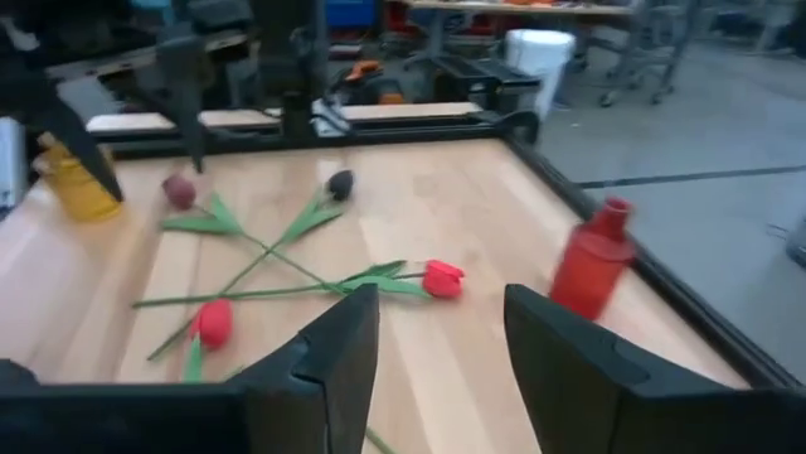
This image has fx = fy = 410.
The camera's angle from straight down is 53°.
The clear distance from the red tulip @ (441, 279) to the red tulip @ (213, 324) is 183 mm.
